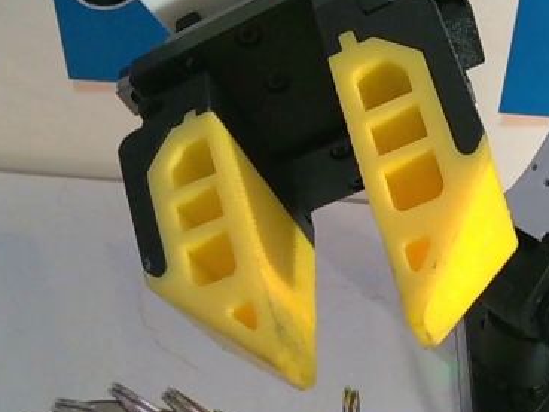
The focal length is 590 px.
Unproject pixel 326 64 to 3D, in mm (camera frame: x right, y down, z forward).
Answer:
(14, -36, 152)

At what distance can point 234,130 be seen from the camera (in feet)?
0.482

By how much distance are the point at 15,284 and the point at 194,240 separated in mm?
550

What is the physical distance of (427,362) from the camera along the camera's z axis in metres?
0.494

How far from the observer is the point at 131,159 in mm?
144

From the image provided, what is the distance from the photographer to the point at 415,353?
50.5cm

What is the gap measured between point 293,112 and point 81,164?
0.739m

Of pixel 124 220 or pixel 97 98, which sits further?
pixel 97 98

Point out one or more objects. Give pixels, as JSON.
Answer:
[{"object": "keyring", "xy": [350, 408]}]

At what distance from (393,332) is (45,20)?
568 mm

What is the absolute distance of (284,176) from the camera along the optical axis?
0.575 feet

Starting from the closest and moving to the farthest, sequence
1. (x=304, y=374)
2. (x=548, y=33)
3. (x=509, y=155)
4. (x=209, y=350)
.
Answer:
1. (x=304, y=374)
2. (x=209, y=350)
3. (x=548, y=33)
4. (x=509, y=155)

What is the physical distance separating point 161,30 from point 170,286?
658mm

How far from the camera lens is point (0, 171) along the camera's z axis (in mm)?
848

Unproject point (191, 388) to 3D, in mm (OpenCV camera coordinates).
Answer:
(-68, 150, 482)

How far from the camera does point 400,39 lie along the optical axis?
0.124 metres

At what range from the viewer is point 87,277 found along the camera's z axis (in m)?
0.625

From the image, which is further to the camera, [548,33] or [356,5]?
[548,33]
